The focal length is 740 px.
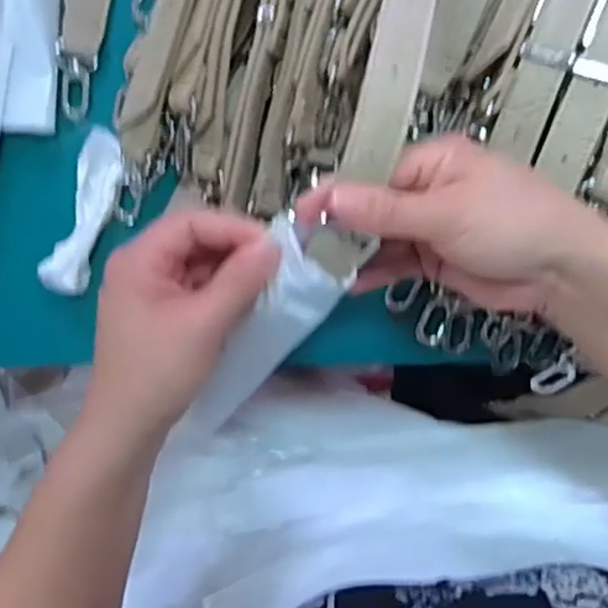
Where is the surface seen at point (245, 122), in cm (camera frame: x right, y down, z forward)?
(-3.3, -10.1, 40.9)

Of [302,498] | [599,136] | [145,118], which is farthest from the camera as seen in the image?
[302,498]

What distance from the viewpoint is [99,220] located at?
1.438 ft

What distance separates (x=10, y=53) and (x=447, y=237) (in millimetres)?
284

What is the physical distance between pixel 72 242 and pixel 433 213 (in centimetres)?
23.2

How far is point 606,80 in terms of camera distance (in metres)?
0.38

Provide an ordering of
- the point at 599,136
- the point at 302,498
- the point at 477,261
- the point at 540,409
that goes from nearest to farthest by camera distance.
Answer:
the point at 477,261 < the point at 599,136 < the point at 302,498 < the point at 540,409

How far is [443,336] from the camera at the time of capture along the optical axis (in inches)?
16.82

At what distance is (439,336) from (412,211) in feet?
0.42

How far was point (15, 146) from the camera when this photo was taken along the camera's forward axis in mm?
442

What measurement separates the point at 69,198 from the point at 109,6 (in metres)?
0.12

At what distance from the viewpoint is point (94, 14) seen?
441mm

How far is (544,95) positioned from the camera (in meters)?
0.39

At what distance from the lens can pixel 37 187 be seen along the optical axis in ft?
1.46

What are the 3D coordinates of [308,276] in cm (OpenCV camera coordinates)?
(0.2, -1.3, 33.5)

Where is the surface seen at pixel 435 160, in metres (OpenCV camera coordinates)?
(0.059, -0.065, 0.331)

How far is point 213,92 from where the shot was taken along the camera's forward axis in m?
0.40

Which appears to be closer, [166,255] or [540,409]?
[166,255]

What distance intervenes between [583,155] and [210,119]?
0.650 ft

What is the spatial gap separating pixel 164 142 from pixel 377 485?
0.25 meters

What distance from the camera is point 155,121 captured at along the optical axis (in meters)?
0.42

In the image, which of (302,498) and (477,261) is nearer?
(477,261)
